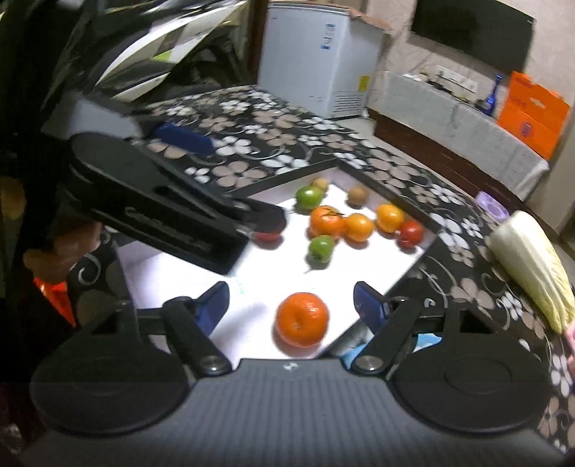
depth at the white tray: 27.8 centimetres
the lone orange camera range: 17.8 centimetres
the lone orange real width: 3.9 centimetres
